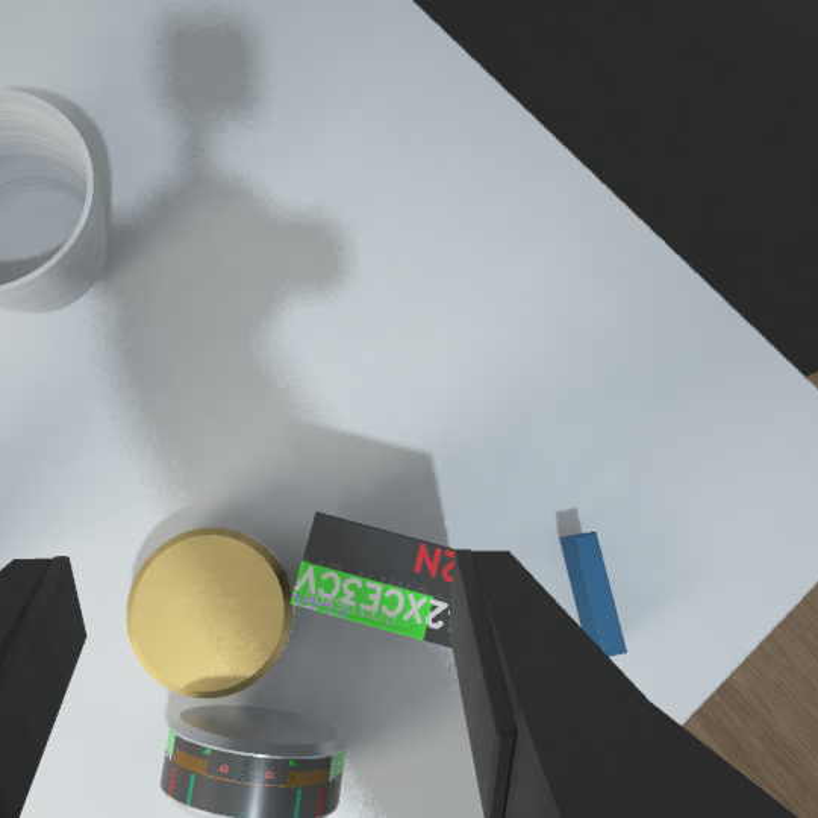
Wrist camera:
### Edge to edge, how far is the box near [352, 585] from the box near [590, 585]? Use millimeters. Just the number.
62

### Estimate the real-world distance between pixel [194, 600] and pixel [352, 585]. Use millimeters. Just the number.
114

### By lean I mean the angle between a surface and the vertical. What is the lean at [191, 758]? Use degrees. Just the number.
53

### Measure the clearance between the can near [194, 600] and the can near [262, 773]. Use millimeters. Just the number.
5

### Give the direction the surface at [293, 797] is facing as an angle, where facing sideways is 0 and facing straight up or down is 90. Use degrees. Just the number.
60

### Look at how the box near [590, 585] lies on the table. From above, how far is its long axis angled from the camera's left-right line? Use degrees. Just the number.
78

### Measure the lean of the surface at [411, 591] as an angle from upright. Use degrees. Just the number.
90

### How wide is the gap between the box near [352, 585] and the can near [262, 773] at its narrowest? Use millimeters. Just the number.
58

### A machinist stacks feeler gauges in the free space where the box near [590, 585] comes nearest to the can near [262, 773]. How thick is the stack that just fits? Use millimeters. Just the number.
138

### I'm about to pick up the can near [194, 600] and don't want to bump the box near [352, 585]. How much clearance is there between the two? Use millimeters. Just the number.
5

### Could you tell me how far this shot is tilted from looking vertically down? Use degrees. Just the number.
12

